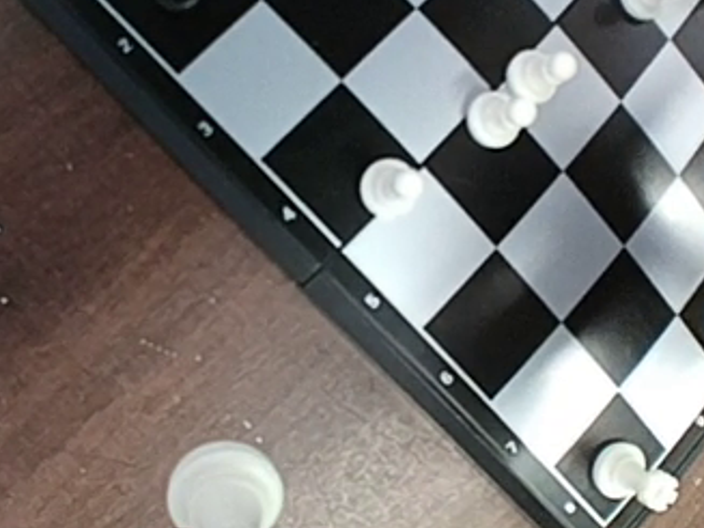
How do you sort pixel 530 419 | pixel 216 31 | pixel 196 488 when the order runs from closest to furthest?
pixel 196 488 → pixel 216 31 → pixel 530 419

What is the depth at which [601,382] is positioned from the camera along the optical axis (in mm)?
217

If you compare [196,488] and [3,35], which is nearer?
[196,488]

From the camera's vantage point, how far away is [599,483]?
0.214 metres

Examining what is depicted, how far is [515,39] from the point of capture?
8.12 inches

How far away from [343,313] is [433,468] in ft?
0.208

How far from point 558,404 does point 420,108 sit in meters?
0.097

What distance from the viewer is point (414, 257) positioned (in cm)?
20.2

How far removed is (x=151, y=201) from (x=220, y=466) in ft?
0.341

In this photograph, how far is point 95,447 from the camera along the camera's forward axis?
199 millimetres

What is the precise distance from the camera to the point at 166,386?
0.667 ft

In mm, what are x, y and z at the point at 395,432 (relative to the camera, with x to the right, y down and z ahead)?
(14, 51, 220)

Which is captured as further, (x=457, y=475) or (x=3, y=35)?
(x=457, y=475)

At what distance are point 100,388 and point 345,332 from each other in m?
0.073

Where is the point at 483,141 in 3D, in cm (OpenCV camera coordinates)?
(3.7, -3.4, 20.0)

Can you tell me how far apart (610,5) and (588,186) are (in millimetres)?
59

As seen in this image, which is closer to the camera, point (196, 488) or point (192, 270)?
point (196, 488)

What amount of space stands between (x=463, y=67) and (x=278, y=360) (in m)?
0.100

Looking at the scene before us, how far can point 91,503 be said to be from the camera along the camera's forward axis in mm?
200

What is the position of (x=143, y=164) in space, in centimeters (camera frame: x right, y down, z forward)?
(-5.9, -2.8, 19.9)

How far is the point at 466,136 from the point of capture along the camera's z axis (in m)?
0.203

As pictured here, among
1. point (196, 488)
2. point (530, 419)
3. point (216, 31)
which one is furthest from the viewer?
point (530, 419)

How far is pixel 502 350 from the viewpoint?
20.9 centimetres
